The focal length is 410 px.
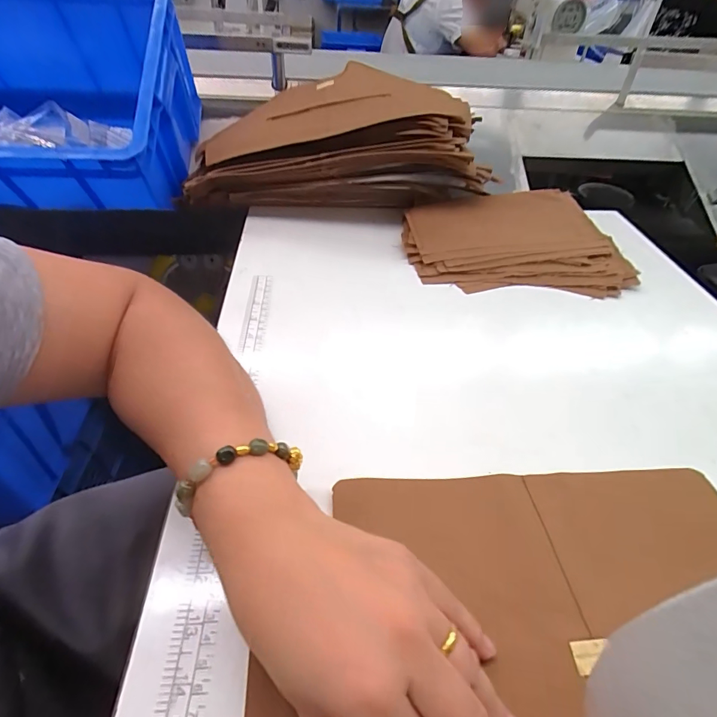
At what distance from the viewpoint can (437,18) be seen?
63.42 inches

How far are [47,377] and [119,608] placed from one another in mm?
187

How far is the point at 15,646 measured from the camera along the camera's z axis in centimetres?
31.5

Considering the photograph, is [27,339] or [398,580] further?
[27,339]

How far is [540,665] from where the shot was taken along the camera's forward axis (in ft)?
0.706

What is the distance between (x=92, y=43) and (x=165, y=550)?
794 mm

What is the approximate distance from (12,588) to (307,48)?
2.863 ft

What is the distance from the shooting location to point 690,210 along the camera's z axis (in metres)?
0.810

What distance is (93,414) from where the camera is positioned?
76.8cm

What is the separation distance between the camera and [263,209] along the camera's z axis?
0.567m

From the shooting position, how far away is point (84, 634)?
0.303 meters

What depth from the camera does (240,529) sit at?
19.7cm

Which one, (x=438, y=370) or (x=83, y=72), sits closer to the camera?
(x=438, y=370)

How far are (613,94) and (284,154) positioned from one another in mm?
759

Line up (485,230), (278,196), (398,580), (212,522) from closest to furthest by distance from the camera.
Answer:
(398,580) → (212,522) → (485,230) → (278,196)

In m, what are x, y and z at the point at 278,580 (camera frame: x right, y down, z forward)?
(-0.035, 0.098, 0.181)

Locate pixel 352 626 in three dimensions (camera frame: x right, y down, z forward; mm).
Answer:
(-3, 107, 164)

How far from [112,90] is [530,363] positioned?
0.816 meters

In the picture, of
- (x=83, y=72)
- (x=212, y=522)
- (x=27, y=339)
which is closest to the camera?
(x=212, y=522)

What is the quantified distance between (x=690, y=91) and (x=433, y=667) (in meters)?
1.214

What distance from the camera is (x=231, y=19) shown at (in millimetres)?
1049

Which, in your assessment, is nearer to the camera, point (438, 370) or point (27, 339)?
point (27, 339)

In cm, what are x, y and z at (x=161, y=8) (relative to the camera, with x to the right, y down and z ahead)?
(-28.1, -49.9, 58.7)
